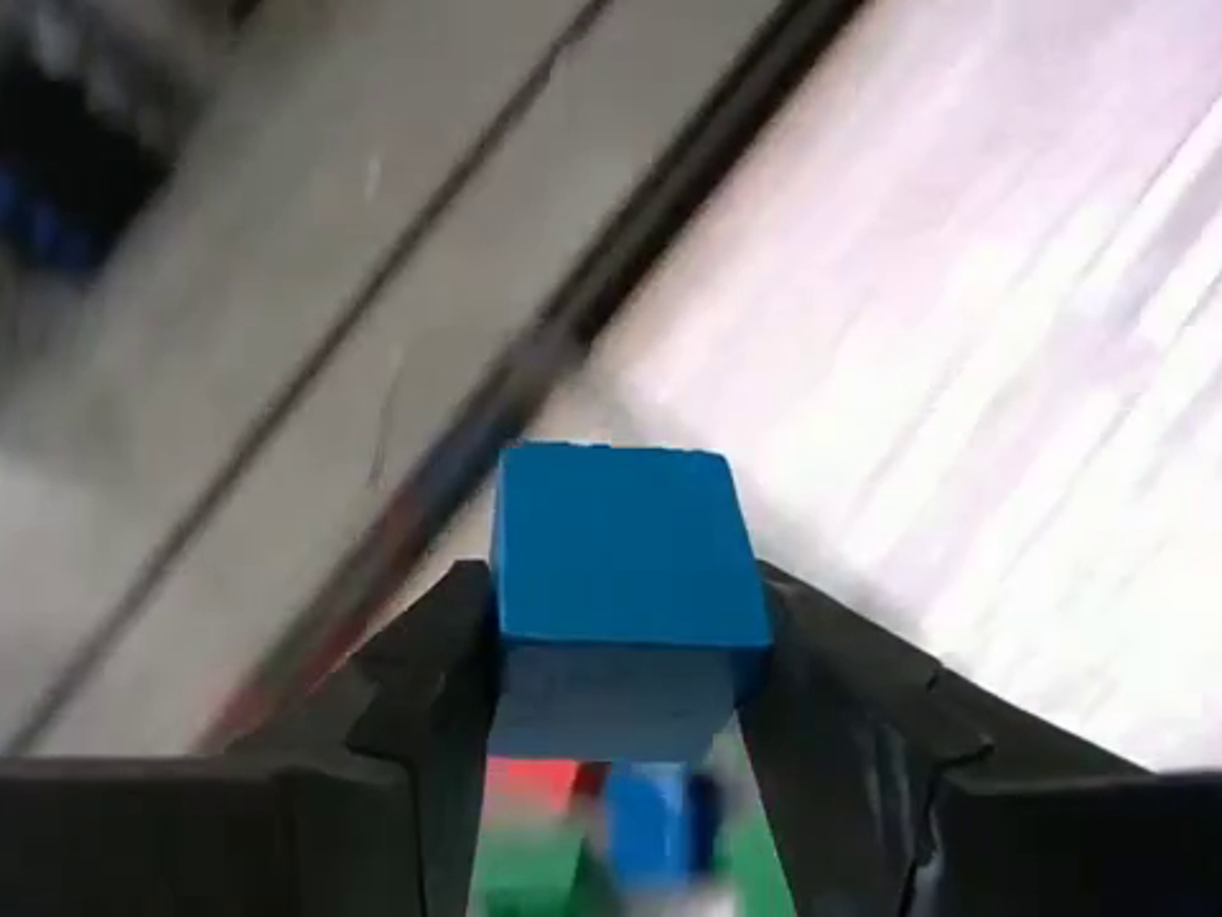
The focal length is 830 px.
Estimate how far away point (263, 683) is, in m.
0.327
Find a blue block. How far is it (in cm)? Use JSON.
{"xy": [625, 574], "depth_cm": 9.0}
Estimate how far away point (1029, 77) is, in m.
0.284
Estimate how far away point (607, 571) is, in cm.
9.1
